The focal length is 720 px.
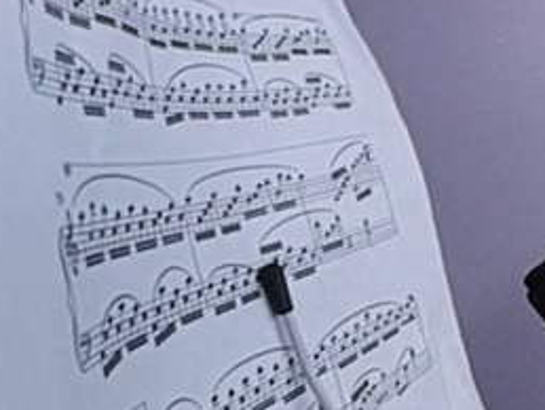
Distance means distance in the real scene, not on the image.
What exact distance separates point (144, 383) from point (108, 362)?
0.01 meters

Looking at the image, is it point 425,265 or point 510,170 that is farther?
point 510,170

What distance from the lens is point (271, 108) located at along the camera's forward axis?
207 mm

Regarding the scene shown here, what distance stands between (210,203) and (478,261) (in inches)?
21.16

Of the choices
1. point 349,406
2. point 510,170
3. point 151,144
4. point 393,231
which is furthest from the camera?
point 510,170

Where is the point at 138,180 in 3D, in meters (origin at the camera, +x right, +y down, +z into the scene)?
(-0.030, -0.006, 0.158)

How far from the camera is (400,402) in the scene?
22.2 cm

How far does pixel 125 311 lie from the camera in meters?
0.14

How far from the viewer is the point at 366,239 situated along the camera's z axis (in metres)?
0.23

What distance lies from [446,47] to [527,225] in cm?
17.7

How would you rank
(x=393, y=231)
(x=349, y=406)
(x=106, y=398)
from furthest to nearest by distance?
1. (x=393, y=231)
2. (x=349, y=406)
3. (x=106, y=398)

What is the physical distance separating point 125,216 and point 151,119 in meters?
0.03

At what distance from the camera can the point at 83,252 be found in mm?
135

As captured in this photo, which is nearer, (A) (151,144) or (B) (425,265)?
(A) (151,144)

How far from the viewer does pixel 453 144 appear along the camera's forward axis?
661 mm

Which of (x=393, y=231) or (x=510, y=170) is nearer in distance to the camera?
(x=393, y=231)

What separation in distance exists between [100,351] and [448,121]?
57.3 cm

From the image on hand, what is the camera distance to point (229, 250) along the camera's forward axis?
179 mm

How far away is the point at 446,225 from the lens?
0.68m

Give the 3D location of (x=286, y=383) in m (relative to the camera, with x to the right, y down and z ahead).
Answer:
(0.004, 0.046, 0.183)

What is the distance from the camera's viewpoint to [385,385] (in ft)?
0.72

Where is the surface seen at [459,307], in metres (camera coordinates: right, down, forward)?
(0.184, 0.097, 0.684)
